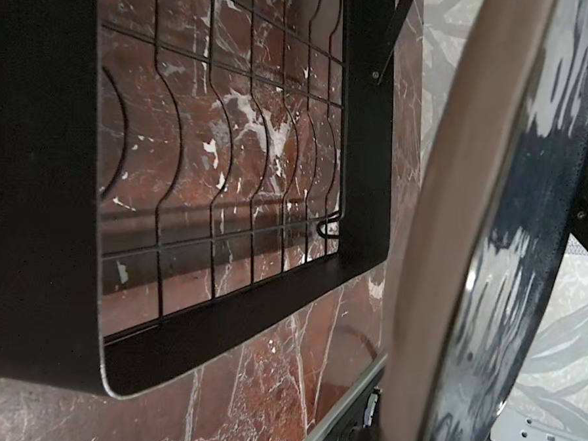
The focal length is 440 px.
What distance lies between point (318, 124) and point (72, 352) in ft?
0.998

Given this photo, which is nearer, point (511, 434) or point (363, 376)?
point (511, 434)

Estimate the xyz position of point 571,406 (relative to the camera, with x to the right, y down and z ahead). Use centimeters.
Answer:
(48.4, 30.9, 69.1)

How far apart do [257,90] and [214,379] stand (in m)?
0.187

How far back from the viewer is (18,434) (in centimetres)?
21.2

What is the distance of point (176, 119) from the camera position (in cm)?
26.9

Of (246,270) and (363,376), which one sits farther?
(363,376)

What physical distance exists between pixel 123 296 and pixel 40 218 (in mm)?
103

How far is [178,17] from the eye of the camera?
0.266 meters

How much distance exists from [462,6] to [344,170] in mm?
534

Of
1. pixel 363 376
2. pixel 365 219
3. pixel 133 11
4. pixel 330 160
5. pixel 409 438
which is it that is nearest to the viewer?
pixel 409 438

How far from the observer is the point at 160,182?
0.263 meters

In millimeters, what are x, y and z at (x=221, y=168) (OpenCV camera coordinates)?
(-43, -32, 303)

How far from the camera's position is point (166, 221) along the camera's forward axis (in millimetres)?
268

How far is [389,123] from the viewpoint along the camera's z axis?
38.1 cm

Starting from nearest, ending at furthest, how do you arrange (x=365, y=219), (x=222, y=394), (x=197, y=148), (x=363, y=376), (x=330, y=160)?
(x=197, y=148) → (x=222, y=394) → (x=365, y=219) → (x=330, y=160) → (x=363, y=376)

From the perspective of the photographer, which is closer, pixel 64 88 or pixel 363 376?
pixel 64 88

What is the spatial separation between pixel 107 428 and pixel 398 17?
1.092ft

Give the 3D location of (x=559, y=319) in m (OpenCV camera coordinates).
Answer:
(0.461, 0.165, 0.690)

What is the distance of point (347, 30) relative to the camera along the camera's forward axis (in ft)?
1.298

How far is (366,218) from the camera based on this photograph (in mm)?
397

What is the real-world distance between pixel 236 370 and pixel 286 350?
6.6cm

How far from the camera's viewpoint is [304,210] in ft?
1.307
